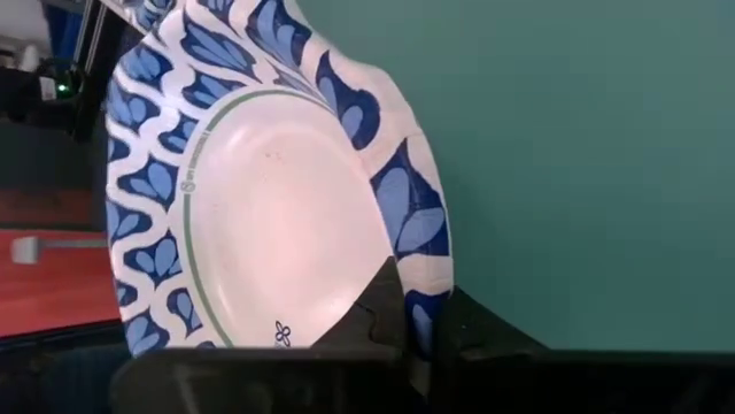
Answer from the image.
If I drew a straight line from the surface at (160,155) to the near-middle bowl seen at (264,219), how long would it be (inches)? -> The real-world distance between the surface at (160,155) and the near-middle bowl seen at (264,219) is approximately 2.2in.
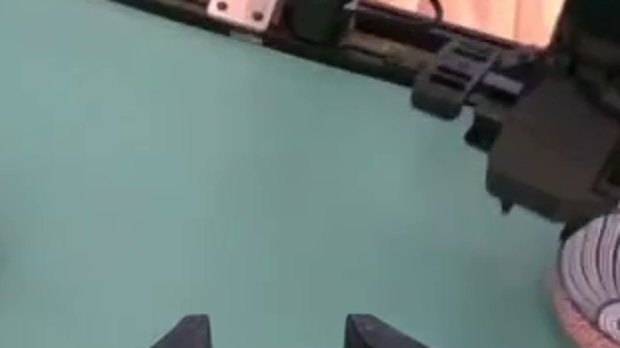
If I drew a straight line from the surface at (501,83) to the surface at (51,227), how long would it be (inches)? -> The real-world distance between the surface at (501,83) and the surface at (51,227) is approximately 11.7in.
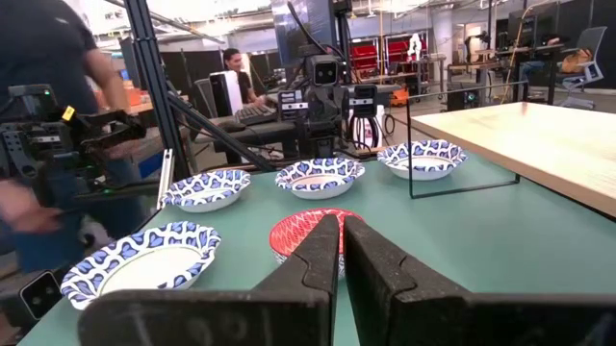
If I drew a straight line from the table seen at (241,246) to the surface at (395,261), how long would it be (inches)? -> The real-world distance between the table seen at (241,246) and the surface at (395,261) is approximately 17.6in.
